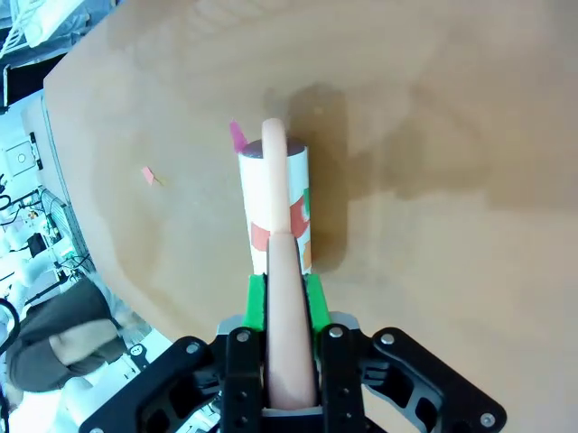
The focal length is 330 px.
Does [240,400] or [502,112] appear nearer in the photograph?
[240,400]

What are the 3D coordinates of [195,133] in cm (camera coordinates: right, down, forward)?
(-8.9, -8.4, 29.4)

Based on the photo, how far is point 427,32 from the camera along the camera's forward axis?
5.48 inches

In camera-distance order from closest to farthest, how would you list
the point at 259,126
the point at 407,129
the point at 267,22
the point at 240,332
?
the point at 240,332 < the point at 407,129 < the point at 267,22 < the point at 259,126

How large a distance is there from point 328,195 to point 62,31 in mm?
2903

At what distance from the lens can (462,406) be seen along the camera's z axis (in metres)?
0.078

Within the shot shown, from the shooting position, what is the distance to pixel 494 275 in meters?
0.167

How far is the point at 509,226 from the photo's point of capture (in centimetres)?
15.1

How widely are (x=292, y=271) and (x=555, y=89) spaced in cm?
15.9

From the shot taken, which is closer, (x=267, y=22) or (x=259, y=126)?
(x=267, y=22)

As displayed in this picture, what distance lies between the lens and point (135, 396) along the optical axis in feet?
0.289

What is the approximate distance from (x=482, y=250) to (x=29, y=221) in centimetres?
301.9

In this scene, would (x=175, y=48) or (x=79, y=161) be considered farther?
(x=79, y=161)

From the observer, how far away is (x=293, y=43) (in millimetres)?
192

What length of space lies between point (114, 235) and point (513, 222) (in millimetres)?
656

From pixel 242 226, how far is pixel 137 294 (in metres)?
0.478

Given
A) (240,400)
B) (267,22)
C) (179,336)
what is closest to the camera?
(240,400)

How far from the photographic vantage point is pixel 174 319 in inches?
21.63

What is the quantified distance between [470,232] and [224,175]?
208mm

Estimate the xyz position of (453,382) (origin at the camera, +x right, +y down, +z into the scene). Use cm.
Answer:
(5.3, 5.2, 8.9)

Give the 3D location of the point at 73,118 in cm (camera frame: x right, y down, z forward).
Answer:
(-43.5, -21.0, 53.5)

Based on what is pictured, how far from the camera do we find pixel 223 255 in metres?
0.346

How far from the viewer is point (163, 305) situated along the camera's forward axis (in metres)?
0.558
